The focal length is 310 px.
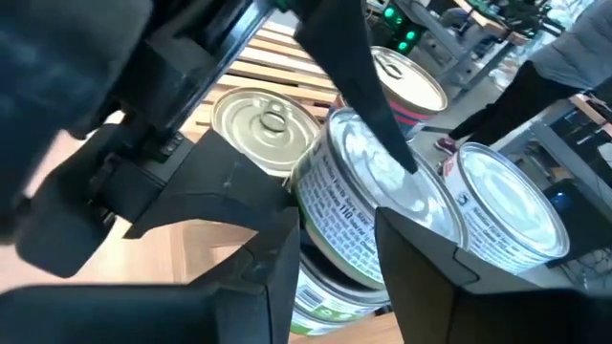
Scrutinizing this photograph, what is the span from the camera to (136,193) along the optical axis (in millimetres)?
108

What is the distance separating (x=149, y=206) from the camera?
103mm

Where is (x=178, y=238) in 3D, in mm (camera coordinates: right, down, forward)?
(-80, 42, 193)

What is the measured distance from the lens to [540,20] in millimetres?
2561

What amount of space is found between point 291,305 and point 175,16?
3.42 inches

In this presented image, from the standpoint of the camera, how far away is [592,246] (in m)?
2.043

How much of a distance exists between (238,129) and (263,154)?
0.025 metres

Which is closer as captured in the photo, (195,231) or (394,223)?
(394,223)

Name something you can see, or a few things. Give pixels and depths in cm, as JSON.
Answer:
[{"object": "white label", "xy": [335, 205], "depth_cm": 12.4}, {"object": "pale-lidded can", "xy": [268, 124], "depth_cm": 22.4}, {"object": "green-labelled can", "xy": [329, 296], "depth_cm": 14.0}, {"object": "pink-labelled can", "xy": [406, 81], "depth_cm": 27.2}]

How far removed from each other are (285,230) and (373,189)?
0.053 metres

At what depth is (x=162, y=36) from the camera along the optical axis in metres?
0.085

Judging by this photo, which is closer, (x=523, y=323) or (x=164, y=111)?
(x=523, y=323)

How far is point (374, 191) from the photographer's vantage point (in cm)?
12.5

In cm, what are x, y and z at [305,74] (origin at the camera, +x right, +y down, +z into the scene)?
(0.0, -11.8, 37.4)

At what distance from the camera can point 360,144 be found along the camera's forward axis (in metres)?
0.139

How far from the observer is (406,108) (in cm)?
25.4

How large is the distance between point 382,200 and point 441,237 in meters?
0.048

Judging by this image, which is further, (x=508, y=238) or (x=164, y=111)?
(x=508, y=238)
